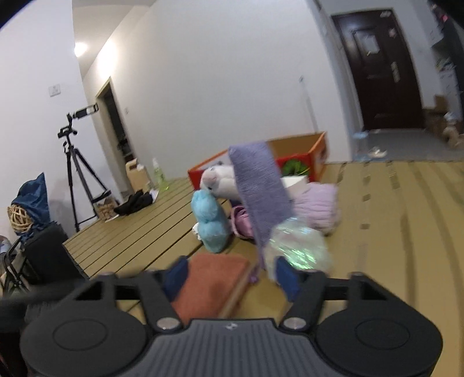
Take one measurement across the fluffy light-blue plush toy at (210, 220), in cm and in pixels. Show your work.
True size ≈ 4.2 cm
Opposite edges: (198, 224), (226, 216)
Size in pixels = sqrt((226 - 198)^2 + (224 - 216)^2) = 29 px
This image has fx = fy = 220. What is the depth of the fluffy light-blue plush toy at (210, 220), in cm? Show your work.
Depth = focal length * true size / size in pixels = 220 * 4.2 / 29 = 31.9 cm
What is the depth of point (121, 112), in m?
2.868
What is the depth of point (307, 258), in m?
0.180
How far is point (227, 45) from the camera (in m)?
1.494
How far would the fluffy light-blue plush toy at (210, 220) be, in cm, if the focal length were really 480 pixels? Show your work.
Depth = focal length * true size / size in pixels = 480 * 4.2 / 29 = 69.5 cm
